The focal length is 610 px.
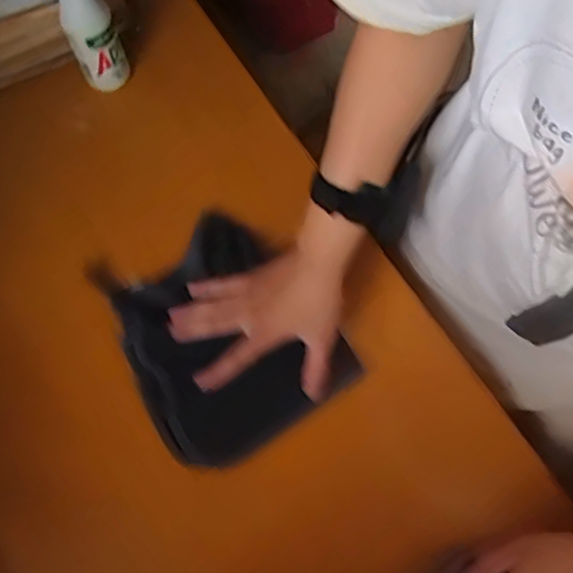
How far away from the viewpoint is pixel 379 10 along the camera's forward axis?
1.251ft

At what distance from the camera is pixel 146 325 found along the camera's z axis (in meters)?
0.569

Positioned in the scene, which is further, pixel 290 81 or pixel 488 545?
pixel 290 81

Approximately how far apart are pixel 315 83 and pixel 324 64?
1.36 inches

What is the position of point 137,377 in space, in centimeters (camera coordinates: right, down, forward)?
(-13.2, 8.0, 53.9)

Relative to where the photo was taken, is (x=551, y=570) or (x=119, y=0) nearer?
(x=551, y=570)

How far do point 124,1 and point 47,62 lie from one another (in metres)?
0.107

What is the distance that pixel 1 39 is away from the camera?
62.9 cm

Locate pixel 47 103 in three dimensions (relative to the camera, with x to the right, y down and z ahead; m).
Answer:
(-0.273, -0.209, 0.693)

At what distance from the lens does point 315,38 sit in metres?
1.012

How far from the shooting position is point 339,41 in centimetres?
103.0

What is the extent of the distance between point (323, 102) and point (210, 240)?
0.546m

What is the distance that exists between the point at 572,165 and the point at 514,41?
0.068 metres

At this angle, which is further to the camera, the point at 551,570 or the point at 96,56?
the point at 96,56

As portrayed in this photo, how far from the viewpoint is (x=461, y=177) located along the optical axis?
0.481 metres

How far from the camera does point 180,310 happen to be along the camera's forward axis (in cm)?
57.8

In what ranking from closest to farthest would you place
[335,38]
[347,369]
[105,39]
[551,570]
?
[551,570] < [347,369] < [105,39] < [335,38]

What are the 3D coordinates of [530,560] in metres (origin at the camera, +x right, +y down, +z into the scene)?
(0.182, 0.205, 0.454)

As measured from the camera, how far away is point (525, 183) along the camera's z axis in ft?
1.266

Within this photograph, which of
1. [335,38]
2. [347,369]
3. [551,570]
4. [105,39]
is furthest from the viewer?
[335,38]

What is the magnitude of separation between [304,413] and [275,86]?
0.650 metres

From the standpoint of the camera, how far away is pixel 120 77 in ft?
2.202

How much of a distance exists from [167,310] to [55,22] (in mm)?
331
